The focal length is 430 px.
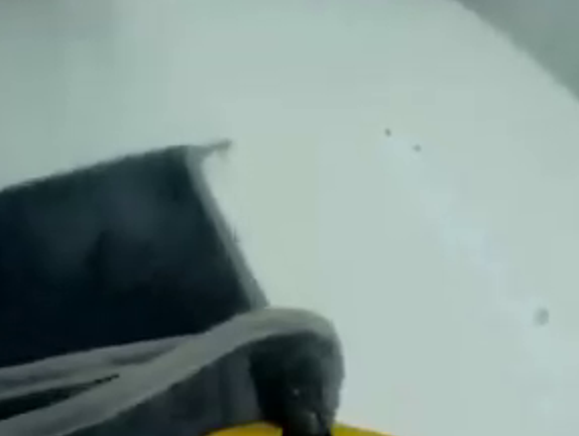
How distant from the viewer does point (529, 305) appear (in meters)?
0.314

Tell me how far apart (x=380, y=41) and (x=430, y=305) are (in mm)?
413

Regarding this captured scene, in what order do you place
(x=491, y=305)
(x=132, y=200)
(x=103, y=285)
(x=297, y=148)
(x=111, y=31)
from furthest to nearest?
1. (x=111, y=31)
2. (x=297, y=148)
3. (x=491, y=305)
4. (x=132, y=200)
5. (x=103, y=285)

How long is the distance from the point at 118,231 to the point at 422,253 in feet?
0.724

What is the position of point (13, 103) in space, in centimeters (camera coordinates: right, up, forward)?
(-24.4, 10.2, 31.0)

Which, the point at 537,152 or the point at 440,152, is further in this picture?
the point at 537,152

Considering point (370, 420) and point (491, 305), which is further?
point (491, 305)

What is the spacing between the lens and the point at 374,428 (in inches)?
8.73

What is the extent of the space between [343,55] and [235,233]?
31.8 centimetres

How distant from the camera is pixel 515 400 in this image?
0.253m

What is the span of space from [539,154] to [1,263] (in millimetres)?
582

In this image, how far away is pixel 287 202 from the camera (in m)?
0.316

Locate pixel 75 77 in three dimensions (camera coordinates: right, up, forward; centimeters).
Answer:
(-20.1, 13.3, 35.0)

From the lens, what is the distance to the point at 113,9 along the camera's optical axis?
44.9cm

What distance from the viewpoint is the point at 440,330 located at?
0.911ft

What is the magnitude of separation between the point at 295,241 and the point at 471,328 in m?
0.144

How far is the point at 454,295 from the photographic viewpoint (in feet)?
0.985

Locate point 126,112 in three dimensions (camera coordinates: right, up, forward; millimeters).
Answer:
(-139, 91, 337)

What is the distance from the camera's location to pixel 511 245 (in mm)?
355

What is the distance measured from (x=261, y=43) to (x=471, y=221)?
0.987 feet

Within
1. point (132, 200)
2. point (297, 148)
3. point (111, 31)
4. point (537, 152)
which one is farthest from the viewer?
point (537, 152)

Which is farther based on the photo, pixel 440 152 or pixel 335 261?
pixel 440 152

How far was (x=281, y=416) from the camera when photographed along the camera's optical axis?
10.4 cm
